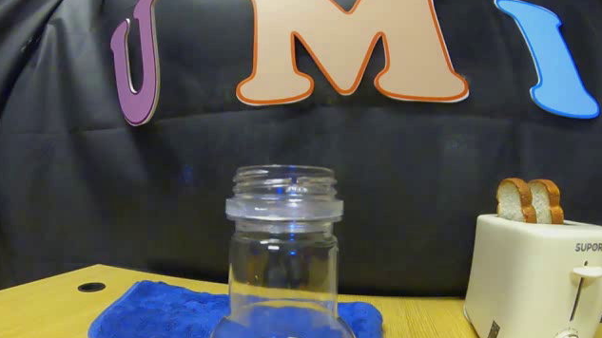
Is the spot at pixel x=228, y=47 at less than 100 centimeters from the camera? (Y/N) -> Y
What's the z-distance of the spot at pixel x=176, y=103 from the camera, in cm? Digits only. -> 52.3
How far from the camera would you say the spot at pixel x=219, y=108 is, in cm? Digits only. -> 50.2
